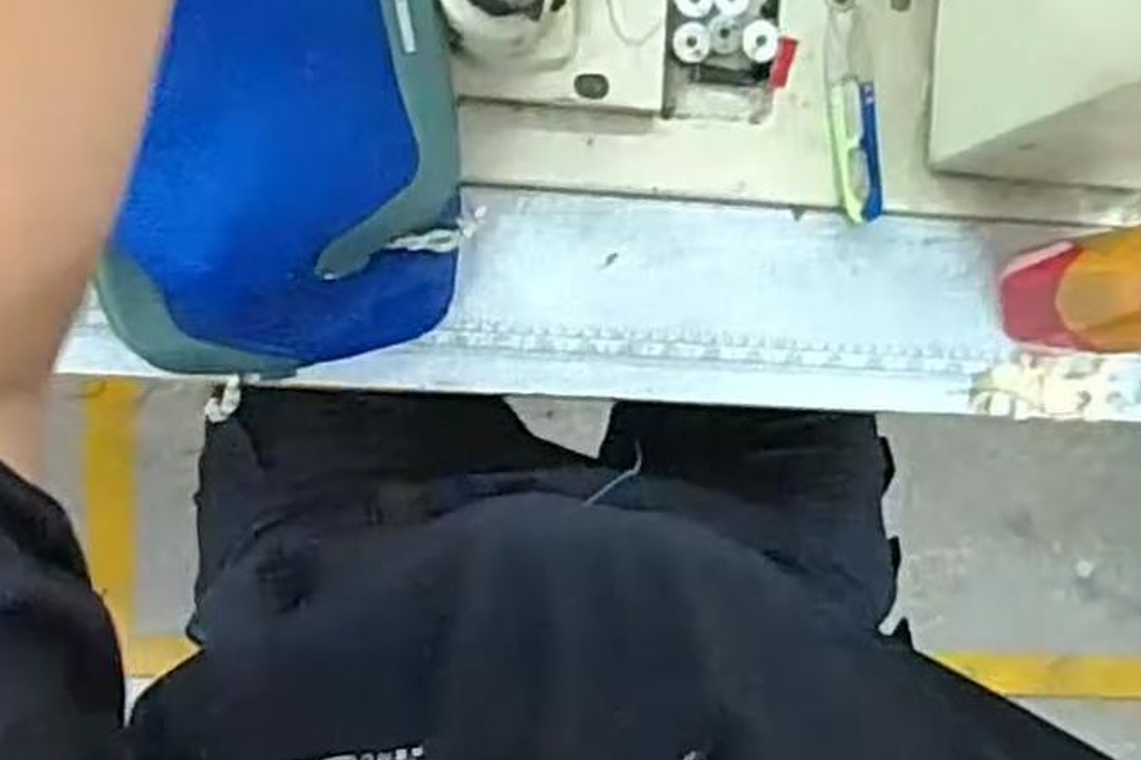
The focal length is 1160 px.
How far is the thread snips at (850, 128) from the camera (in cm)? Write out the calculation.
Endpoints: (844, 8), (860, 224)
Actual size ≈ 12.7 cm
Apparent size = √((860 − 844)² + (224 − 8)²) = 217 px
Depth = focal length × actual size ÷ apparent size = 1160 × 12.7 ÷ 217 = 67.9 cm
